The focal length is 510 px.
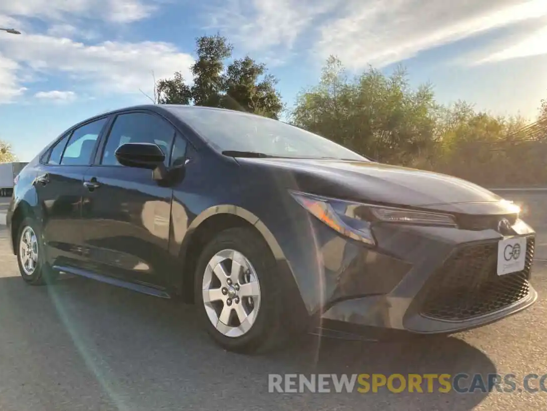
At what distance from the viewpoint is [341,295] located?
2.41 m

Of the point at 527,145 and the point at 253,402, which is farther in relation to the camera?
the point at 527,145

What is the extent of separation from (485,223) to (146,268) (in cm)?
208

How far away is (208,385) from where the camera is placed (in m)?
2.53

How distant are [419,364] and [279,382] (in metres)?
0.79

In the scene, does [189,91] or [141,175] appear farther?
[189,91]

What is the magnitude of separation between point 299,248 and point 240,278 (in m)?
0.46

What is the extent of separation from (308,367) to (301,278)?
56 cm

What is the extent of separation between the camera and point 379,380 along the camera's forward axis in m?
2.56

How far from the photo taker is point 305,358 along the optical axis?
2864 millimetres

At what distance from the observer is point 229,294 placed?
285cm

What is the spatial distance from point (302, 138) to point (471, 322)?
2.08 metres

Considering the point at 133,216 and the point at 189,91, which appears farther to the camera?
the point at 189,91

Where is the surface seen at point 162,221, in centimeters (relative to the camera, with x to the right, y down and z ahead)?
(-70, 10, 321)

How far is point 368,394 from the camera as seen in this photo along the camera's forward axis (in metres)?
2.41

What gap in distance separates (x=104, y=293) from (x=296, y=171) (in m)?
2.65

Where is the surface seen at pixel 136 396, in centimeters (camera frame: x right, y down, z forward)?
(-65, 91, 242)

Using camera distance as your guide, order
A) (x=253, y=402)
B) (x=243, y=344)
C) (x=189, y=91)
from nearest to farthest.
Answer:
1. (x=253, y=402)
2. (x=243, y=344)
3. (x=189, y=91)

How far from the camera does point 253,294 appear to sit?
107 inches

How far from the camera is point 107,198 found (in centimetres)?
369

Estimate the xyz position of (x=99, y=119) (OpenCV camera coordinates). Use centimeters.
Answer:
(-147, -73, 432)

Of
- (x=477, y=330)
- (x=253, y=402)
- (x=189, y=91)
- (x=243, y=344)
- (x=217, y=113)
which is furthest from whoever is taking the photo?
(x=189, y=91)

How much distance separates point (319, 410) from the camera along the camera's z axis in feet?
7.40
